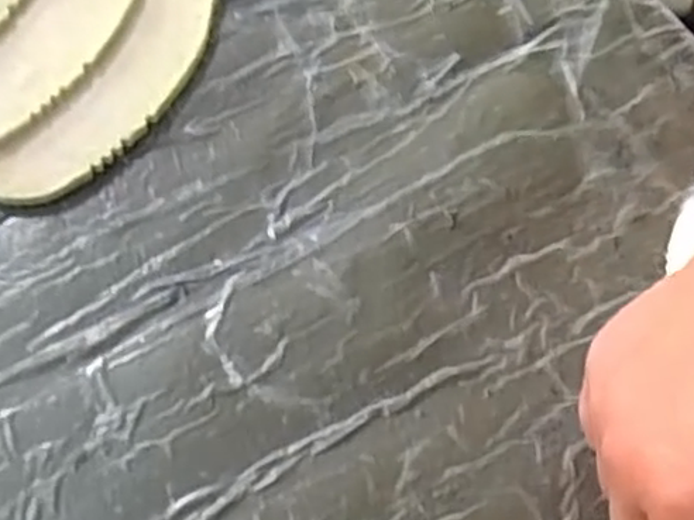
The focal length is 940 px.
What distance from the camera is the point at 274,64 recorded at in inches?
14.97

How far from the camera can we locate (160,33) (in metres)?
0.37

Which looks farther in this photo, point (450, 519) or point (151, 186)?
point (151, 186)

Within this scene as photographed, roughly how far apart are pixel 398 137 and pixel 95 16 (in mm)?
125

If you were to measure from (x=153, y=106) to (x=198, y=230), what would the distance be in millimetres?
53

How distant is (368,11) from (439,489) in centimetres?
19.5

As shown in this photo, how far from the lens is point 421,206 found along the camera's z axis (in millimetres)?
350

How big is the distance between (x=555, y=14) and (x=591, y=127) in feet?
0.18

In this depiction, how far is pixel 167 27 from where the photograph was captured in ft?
1.23

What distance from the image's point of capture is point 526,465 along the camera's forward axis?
312 mm

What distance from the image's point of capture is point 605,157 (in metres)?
0.36

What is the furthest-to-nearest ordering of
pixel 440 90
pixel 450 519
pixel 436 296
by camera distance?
1. pixel 440 90
2. pixel 436 296
3. pixel 450 519

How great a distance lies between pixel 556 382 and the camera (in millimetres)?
325

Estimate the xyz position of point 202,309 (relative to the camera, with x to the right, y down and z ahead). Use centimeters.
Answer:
(-5.1, 1.8, 33.4)

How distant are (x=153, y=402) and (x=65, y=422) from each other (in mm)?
29

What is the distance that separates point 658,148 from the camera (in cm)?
36.4

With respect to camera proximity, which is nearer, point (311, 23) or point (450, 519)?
point (450, 519)

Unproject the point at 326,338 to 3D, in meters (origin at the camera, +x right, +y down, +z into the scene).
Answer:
(-0.007, 0.028, 0.328)

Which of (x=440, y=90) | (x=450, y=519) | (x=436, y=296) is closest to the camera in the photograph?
(x=450, y=519)

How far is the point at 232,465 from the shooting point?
0.31 meters

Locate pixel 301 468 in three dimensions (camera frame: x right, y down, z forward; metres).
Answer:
(-0.015, 0.069, 0.312)

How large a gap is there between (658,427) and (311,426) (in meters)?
0.12
